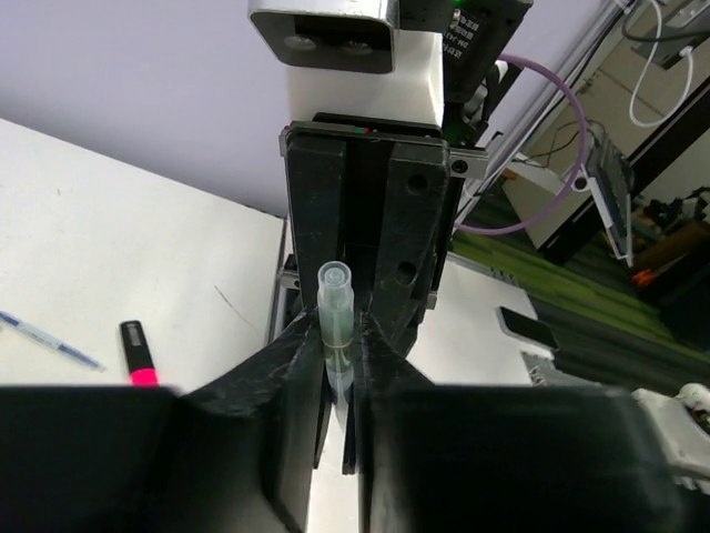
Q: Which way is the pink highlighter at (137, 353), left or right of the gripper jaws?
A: With respect to the fingers, the pink highlighter at (137, 353) is located on the left.
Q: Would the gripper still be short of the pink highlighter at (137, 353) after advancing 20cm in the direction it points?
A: No.
